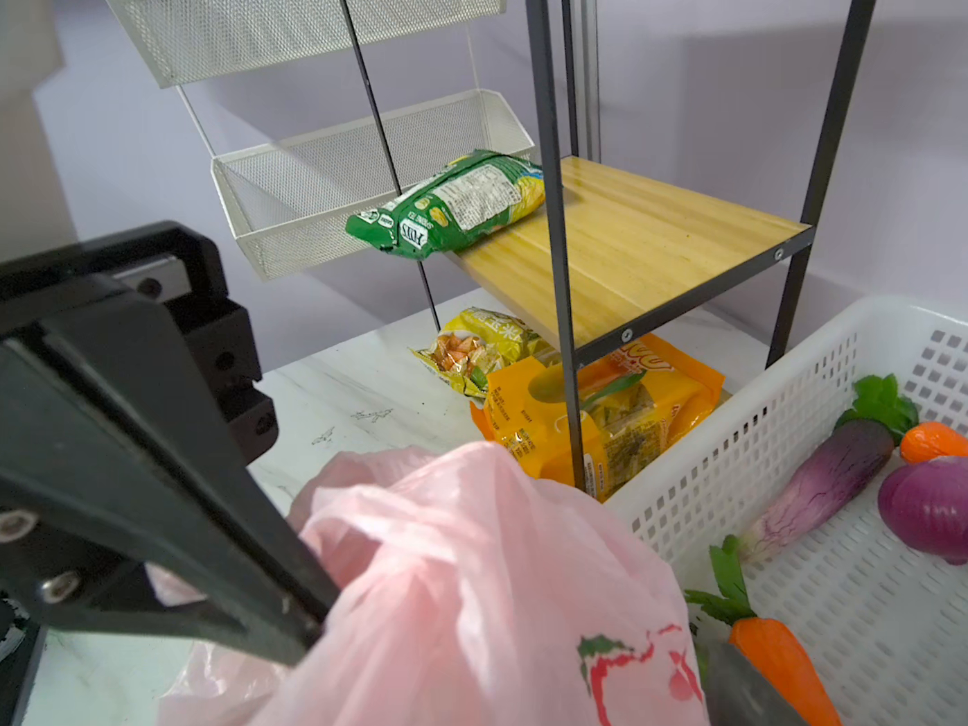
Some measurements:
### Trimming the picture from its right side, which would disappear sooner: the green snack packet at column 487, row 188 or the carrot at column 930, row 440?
the carrot

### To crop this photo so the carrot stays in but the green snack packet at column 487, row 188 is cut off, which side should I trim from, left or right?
left

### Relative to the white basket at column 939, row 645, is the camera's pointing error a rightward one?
no

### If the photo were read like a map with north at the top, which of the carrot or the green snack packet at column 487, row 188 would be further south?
the carrot

